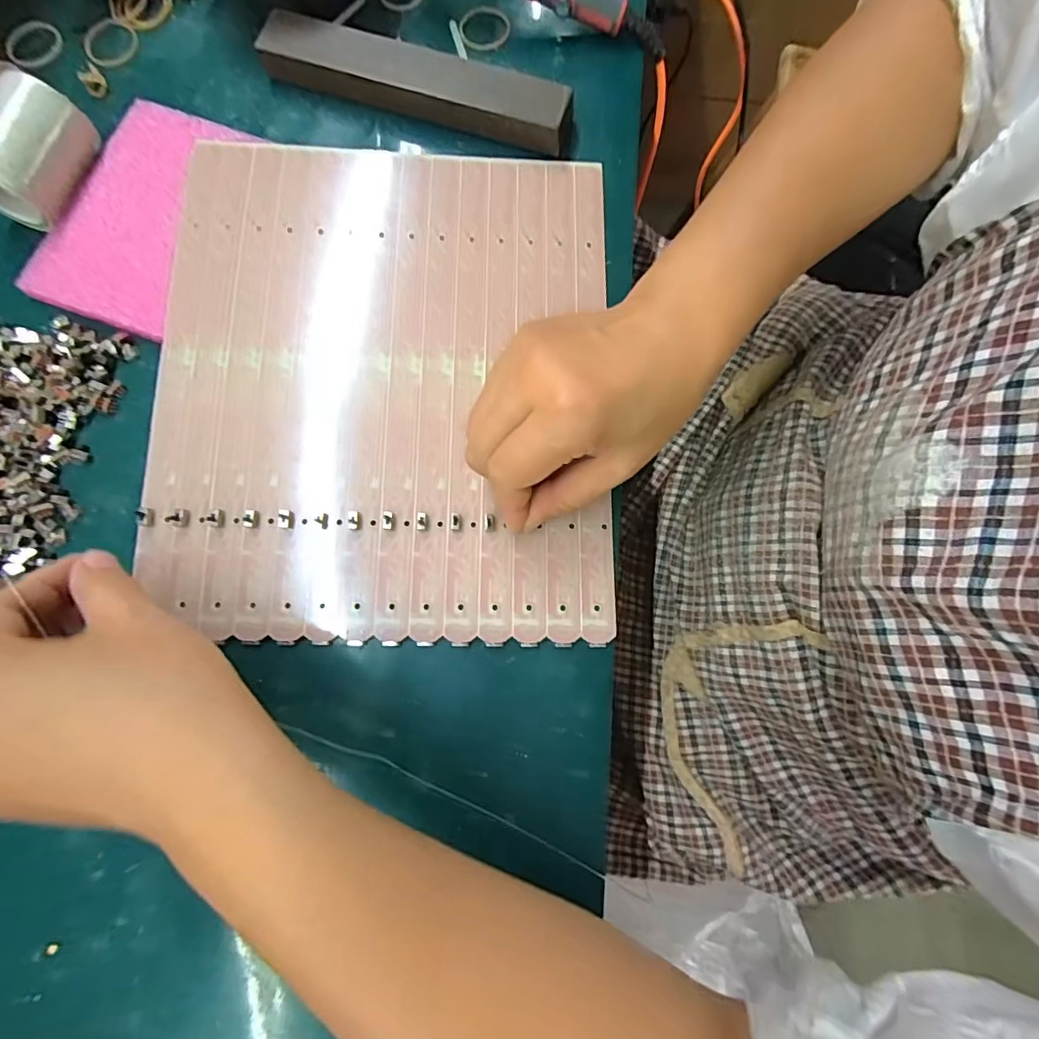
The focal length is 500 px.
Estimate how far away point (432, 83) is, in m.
0.297
